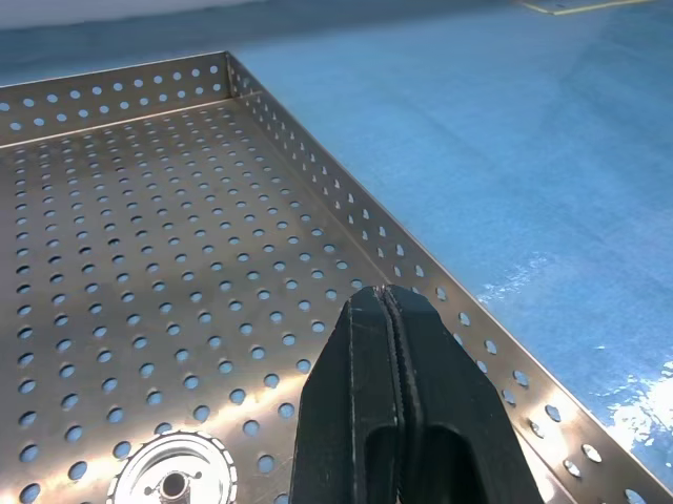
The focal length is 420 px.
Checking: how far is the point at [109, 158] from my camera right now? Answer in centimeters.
About 30.5 centimeters.
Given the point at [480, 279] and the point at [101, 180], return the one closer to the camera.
The point at [480, 279].
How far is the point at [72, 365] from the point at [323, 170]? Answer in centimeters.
About 17.2 centimeters.
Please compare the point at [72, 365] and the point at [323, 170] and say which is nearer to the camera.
The point at [72, 365].
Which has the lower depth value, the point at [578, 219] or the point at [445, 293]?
The point at [445, 293].
